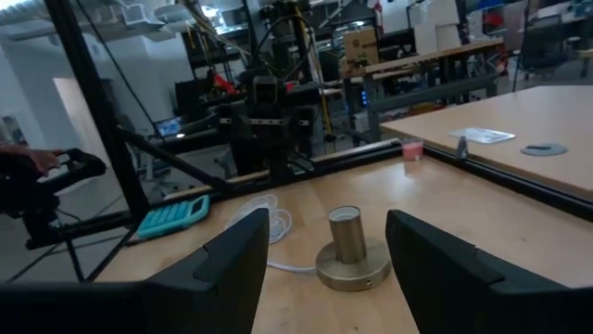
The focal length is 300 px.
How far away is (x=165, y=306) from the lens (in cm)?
4.1

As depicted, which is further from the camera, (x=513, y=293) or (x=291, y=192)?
(x=291, y=192)

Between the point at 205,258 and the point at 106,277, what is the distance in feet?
1.84

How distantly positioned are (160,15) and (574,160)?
4952 millimetres

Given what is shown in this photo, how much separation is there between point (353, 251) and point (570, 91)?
115.9 centimetres

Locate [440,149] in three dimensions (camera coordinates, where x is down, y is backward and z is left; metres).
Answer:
(-0.044, -0.696, -0.330)

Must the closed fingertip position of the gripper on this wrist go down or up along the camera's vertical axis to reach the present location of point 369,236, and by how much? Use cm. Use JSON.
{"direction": "down", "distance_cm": 8.3}

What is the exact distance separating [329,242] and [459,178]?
0.984 feet

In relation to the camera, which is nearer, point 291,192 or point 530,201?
point 530,201

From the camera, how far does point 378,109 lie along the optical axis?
2355 mm

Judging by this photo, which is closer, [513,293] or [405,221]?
[513,293]

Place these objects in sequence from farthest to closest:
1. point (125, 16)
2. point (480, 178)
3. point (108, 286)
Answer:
point (125, 16) → point (480, 178) → point (108, 286)

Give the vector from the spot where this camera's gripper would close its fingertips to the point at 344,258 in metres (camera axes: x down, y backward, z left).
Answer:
(0.092, -0.266, -0.047)

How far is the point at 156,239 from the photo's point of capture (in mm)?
616

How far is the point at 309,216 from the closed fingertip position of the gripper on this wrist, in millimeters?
461

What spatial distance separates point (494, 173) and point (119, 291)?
61.7cm

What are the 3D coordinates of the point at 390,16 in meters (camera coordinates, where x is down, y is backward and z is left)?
(-1.710, -3.370, -1.042)

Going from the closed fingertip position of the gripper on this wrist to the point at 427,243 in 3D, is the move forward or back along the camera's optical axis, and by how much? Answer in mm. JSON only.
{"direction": "back", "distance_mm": 31}

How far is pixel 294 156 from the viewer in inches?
30.42

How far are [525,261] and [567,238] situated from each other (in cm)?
7.1

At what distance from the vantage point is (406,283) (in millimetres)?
91

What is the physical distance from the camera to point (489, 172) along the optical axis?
0.54 meters

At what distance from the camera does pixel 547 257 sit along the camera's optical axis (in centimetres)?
33.6

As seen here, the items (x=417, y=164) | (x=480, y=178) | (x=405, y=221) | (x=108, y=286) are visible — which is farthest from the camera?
(x=417, y=164)

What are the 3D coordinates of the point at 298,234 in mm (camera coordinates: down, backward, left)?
(110, -511, -2)

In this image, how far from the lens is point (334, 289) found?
363 millimetres

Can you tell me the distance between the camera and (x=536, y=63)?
375.2 centimetres
